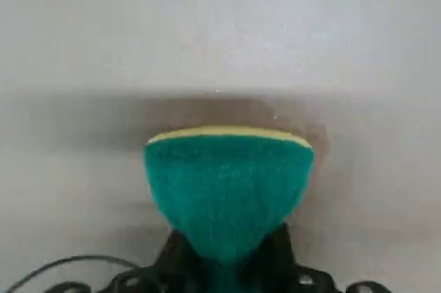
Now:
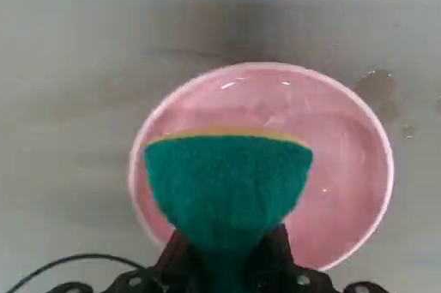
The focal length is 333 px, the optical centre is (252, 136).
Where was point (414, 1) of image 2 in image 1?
out of view
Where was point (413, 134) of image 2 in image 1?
out of view
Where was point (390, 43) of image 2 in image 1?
out of view
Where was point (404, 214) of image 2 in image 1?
out of view
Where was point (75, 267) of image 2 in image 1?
out of view
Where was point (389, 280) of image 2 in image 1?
out of view
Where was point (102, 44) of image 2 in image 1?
out of view
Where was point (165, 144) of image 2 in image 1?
moved
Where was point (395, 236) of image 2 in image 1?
out of view
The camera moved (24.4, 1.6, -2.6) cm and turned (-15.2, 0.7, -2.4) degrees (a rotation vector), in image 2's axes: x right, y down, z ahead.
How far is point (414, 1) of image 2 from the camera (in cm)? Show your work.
Same point in image 1: out of view, so can't triangulate
Estimated depth ≈ 18.7 cm
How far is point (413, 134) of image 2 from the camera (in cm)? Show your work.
Same point in image 1: out of view, so can't triangulate
Estimated depth ≈ 22.2 cm
